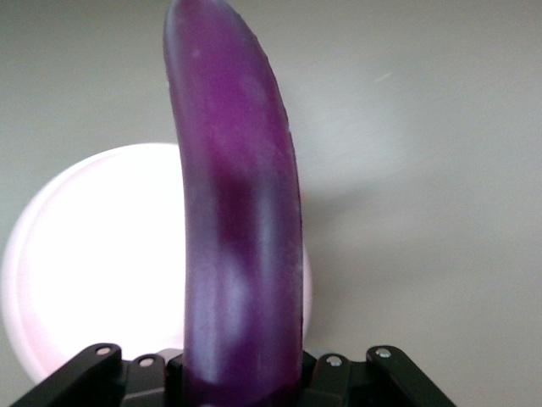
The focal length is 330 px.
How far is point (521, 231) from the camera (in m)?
0.24
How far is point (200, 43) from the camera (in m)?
0.10
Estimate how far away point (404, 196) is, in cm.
23.9
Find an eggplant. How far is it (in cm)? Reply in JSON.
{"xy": [243, 309], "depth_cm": 9.2}
